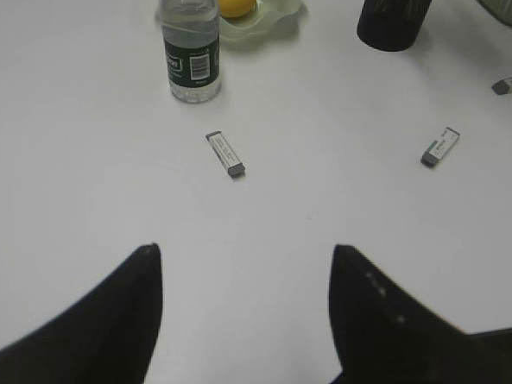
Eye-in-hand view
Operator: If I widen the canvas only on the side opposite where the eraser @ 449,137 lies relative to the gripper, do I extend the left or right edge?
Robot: left
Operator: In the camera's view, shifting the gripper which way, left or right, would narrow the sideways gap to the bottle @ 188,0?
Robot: left
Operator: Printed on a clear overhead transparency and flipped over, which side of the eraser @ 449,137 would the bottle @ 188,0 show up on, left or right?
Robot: right
